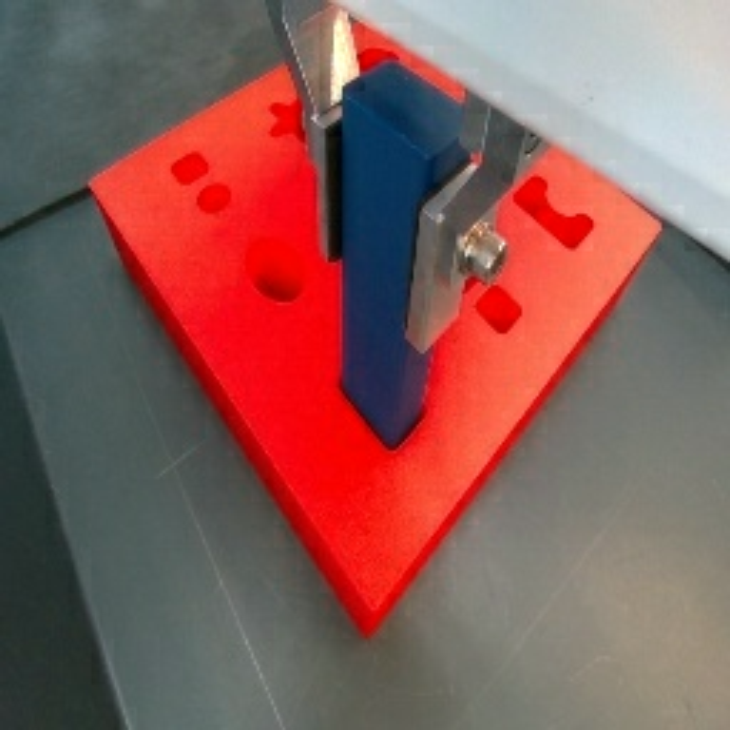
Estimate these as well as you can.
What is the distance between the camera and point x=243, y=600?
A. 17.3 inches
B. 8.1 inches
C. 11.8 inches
B
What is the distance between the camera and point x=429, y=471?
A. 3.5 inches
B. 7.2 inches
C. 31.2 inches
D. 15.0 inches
B
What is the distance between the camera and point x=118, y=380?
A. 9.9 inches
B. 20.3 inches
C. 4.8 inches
A
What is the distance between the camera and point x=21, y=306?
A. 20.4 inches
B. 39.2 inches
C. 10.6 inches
C
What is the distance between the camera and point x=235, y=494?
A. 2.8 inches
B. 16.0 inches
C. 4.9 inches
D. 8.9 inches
D
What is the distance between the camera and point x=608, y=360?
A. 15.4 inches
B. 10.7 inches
B
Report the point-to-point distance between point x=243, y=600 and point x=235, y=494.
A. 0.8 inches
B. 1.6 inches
B
